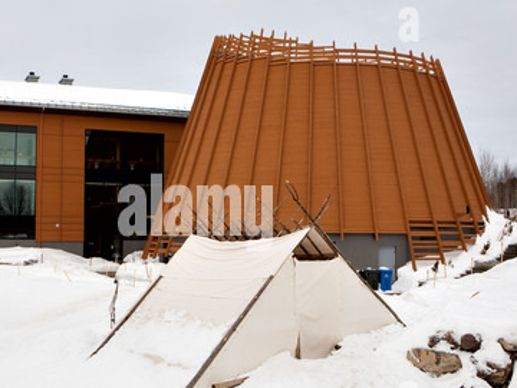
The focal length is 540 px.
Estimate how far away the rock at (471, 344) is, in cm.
743.4
